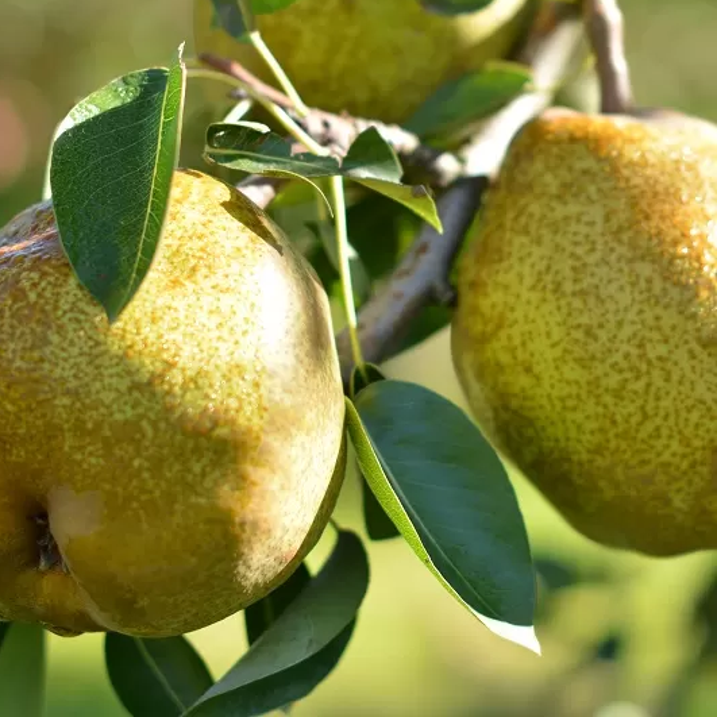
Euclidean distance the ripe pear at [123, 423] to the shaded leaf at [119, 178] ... 42 mm
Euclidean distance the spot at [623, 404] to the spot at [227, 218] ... 98 mm
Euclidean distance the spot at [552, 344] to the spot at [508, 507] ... 49 mm
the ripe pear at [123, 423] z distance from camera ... 297 mm
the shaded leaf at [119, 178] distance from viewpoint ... 300 mm
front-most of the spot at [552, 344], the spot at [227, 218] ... The spot at [227, 218]
